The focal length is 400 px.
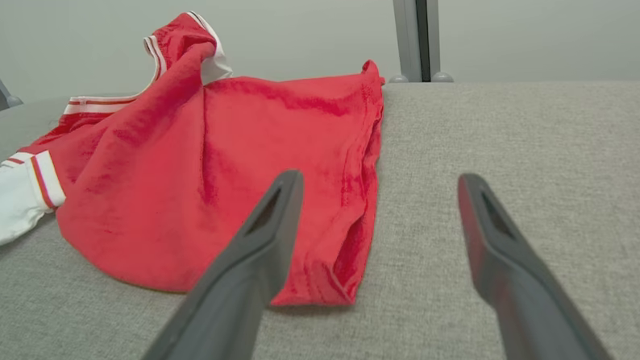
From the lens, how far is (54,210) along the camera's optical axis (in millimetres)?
302

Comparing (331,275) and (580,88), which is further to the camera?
(580,88)

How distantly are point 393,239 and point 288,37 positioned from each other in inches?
23.12

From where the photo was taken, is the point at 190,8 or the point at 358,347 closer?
the point at 358,347

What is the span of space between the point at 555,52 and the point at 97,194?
0.63 meters

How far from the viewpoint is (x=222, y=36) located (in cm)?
75.5

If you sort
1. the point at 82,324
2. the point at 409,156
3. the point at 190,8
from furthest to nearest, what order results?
1. the point at 190,8
2. the point at 409,156
3. the point at 82,324

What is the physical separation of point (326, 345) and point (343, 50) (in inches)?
23.59

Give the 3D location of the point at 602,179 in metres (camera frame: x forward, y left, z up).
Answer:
(0.209, -0.167, 0.000)

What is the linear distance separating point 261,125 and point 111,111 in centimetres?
17.6

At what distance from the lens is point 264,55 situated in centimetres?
74.9

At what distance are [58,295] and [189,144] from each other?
0.13 meters

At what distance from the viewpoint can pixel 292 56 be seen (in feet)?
2.40

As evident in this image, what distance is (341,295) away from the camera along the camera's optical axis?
0.17 metres

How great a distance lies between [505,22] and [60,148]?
591 mm

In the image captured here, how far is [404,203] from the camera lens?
230mm

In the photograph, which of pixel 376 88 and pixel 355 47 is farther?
pixel 355 47

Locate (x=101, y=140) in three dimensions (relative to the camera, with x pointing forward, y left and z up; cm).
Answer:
(32.2, 16.2, 3.1)

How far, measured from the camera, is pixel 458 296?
0.571ft

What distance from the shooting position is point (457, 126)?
291 millimetres

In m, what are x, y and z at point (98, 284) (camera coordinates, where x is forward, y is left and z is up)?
(0.239, 0.121, -0.057)

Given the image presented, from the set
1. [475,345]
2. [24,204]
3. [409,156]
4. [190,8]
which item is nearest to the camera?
[475,345]

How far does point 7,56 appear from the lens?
3.189 feet
